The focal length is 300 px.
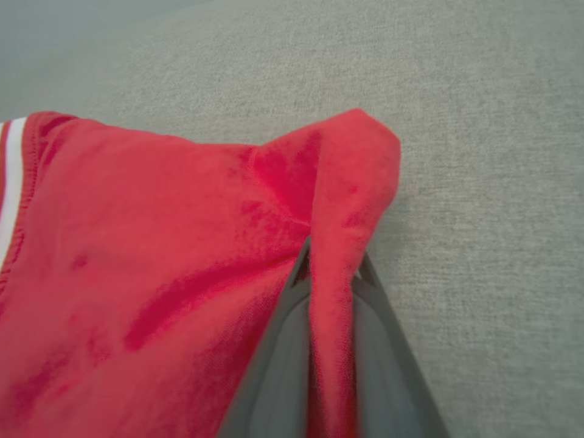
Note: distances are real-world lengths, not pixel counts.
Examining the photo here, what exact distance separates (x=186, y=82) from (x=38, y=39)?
0.788 metres

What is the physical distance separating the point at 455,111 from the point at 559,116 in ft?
0.136

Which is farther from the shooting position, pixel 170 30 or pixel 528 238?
pixel 170 30

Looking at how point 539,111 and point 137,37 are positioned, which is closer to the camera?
point 539,111

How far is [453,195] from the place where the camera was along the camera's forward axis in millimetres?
111

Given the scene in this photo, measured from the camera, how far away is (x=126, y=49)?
0.960ft

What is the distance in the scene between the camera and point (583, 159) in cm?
10.1

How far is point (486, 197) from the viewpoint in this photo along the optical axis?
0.348 ft

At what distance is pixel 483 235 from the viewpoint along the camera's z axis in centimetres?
10.0

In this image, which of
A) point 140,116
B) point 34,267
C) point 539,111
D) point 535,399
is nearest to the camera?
point 535,399

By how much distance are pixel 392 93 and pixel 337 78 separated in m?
0.035

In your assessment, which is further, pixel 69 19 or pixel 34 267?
pixel 69 19

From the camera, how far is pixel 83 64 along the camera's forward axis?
0.305m

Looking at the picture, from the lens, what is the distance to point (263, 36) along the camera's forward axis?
21.7cm

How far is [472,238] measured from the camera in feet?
0.332

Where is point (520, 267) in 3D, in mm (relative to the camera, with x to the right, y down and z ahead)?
(76, 16, 92)

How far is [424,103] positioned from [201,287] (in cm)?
12.8

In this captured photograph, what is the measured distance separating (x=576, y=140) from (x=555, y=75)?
0.134 feet

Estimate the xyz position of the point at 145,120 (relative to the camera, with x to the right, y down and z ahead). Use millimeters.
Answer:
(-98, -66, 208)

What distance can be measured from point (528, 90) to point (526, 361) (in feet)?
0.379

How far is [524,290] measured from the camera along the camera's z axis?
89 mm

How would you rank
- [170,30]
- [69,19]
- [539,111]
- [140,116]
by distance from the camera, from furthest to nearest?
[69,19] > [170,30] > [140,116] > [539,111]

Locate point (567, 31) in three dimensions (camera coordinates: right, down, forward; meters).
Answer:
(0.142, -0.097, 0.135)
